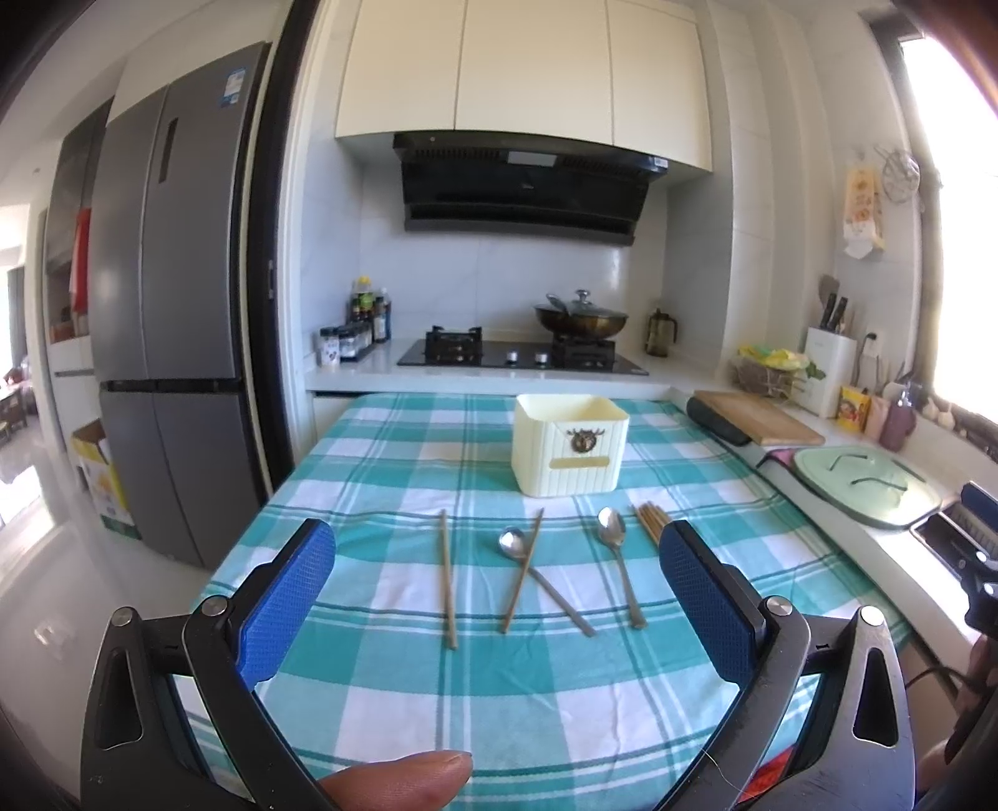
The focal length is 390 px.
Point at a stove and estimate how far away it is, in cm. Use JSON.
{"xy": [445, 347], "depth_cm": 119.1}
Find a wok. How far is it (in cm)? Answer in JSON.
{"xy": [577, 319], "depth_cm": 112.9}
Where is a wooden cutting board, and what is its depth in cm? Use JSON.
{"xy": [764, 420], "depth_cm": 70.8}
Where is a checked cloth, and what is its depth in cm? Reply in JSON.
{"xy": [562, 719], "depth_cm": 23.5}
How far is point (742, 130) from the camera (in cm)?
81.6
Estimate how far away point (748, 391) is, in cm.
98.4
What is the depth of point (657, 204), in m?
1.36
